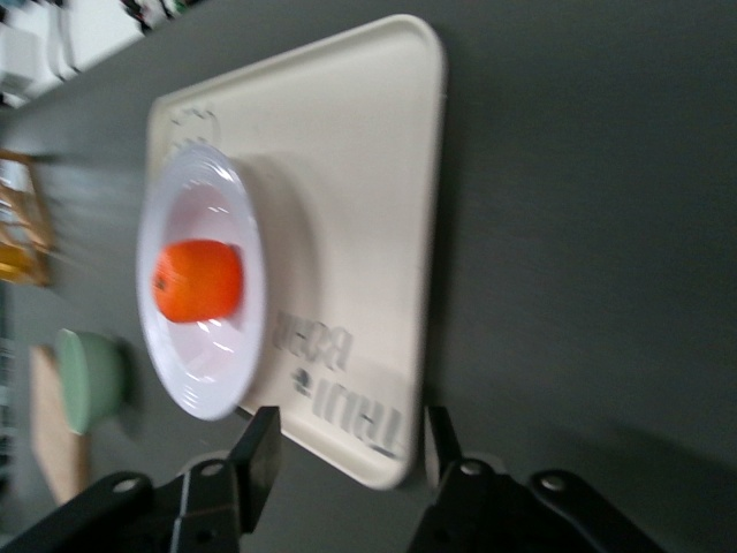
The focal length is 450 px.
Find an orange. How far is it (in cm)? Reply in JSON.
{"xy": [198, 273], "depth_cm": 33.4}
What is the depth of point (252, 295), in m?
0.30
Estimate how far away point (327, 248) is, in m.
0.29
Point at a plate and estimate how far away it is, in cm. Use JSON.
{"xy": [205, 360], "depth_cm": 38.2}
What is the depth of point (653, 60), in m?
0.16
